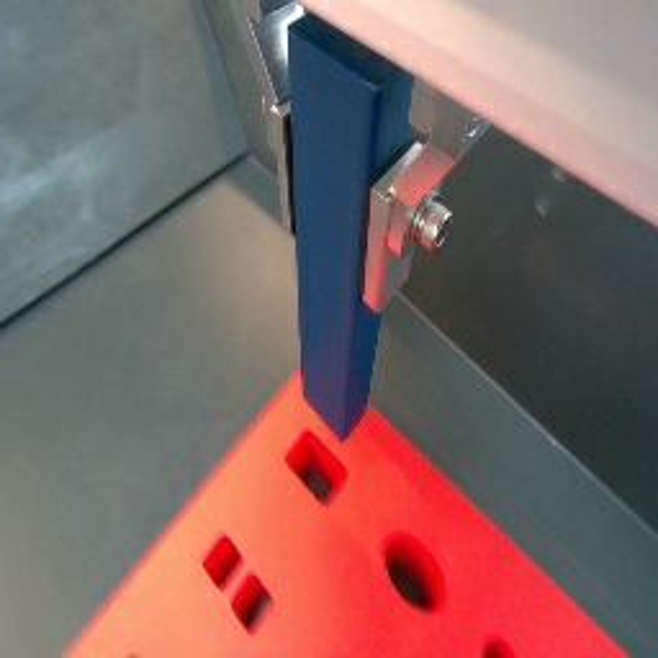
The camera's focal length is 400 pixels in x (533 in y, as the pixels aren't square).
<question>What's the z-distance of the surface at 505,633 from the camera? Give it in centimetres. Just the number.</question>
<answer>21.2</answer>
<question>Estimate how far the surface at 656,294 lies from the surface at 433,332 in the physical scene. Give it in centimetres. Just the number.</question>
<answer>16.2</answer>
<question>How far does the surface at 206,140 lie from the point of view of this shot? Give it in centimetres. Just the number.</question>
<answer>45.9</answer>
